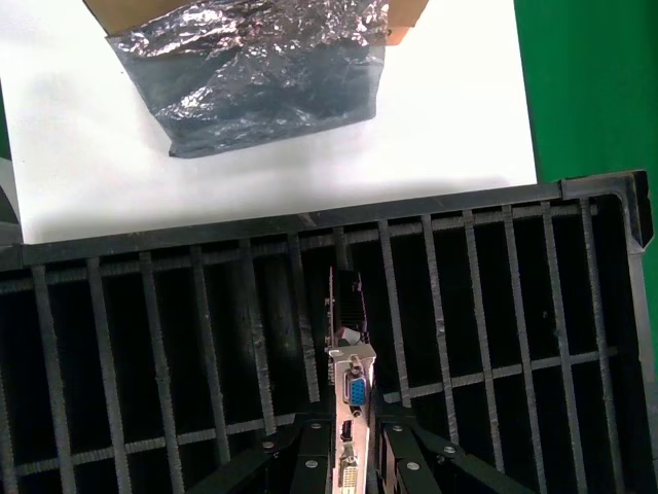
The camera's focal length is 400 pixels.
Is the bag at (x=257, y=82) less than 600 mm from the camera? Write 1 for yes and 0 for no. 1
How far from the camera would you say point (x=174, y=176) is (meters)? 0.439 m.
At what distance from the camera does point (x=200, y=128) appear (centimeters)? 42.9 cm.
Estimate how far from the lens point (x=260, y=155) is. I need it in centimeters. 45.3 cm.
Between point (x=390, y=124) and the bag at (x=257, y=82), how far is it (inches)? 6.6 in.
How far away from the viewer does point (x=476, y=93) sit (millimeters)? 492 mm.
